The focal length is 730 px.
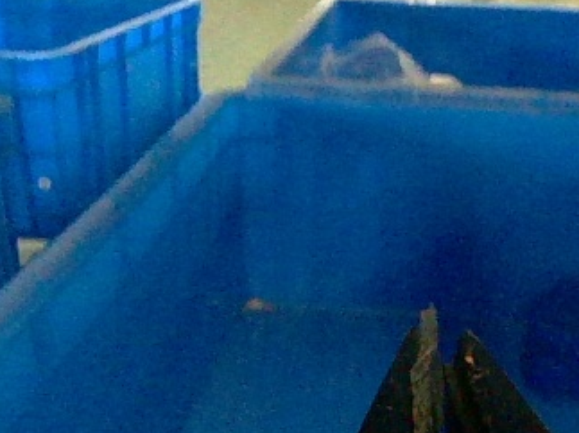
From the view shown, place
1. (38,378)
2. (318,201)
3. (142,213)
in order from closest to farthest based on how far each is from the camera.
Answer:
(38,378)
(142,213)
(318,201)

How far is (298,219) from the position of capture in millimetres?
502

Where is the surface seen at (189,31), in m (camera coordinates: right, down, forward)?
(-0.121, -0.229, 0.906)

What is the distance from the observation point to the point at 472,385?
3.32 inches

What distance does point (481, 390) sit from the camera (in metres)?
0.083

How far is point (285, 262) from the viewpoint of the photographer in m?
0.516

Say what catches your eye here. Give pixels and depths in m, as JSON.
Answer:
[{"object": "big blue bin", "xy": [60, 358], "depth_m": 0.256}]

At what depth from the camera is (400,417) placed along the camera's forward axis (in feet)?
0.253

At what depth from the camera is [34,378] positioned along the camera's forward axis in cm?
24.0

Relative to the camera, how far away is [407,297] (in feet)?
1.672

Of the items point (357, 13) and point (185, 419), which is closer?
point (185, 419)

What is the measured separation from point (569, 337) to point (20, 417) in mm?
304

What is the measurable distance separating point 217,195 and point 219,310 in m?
0.075

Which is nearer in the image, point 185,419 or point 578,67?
point 185,419

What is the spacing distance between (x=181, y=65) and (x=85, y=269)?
654 mm

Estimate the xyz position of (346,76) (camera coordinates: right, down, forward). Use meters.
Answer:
(0.056, -0.136, 0.692)

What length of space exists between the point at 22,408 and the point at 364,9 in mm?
762

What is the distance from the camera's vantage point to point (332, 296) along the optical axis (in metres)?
0.519
